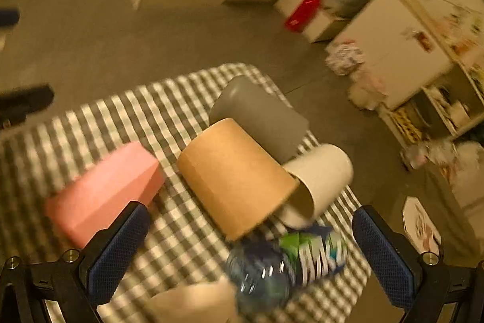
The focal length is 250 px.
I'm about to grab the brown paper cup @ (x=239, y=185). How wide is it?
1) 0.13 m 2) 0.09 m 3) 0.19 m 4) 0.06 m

2)

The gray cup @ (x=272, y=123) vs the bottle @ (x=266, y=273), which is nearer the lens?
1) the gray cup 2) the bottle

2)

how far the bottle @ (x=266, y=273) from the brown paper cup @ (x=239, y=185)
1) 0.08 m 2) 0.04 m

1)

